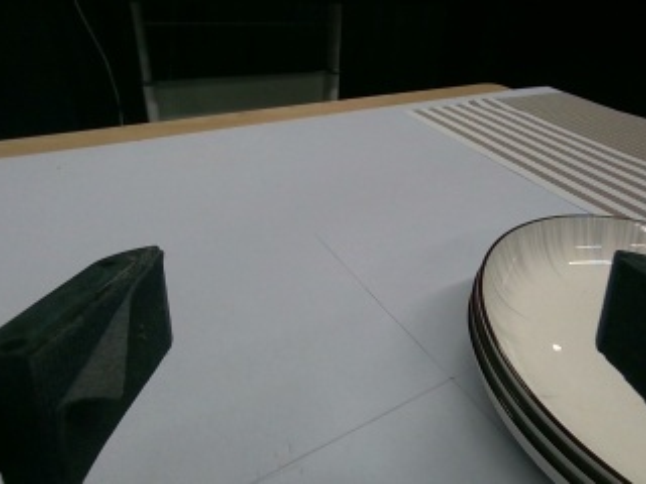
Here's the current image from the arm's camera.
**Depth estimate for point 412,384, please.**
That's 20.9cm.

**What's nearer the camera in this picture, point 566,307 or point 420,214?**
Point 566,307, it seems.

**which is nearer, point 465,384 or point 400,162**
It looks like point 465,384 is nearer.

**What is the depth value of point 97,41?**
Roughly 143.1cm.

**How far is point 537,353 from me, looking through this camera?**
I'd say 20.7cm.

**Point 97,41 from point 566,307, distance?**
162.9cm or so.

